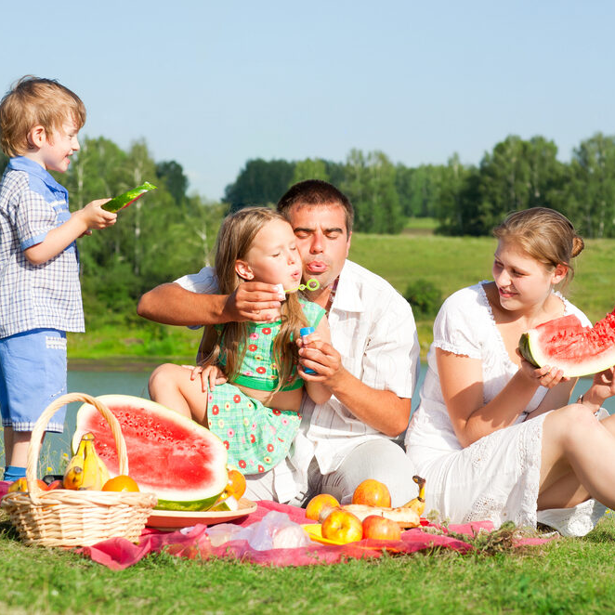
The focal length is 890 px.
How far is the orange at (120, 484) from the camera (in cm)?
365.2
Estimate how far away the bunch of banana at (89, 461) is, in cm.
364.6
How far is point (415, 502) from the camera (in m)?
4.41
